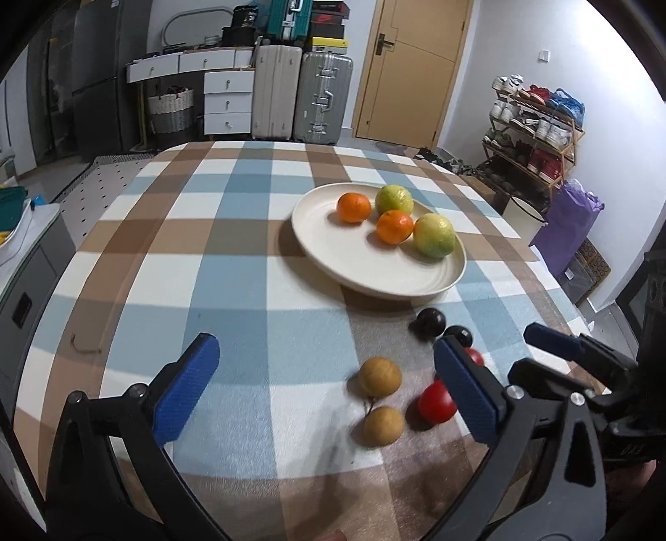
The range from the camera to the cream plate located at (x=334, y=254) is 30.1 centimeters.
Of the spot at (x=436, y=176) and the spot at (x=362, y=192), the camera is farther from the spot at (x=436, y=176).
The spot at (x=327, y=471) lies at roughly 14.0 centimeters from the camera.
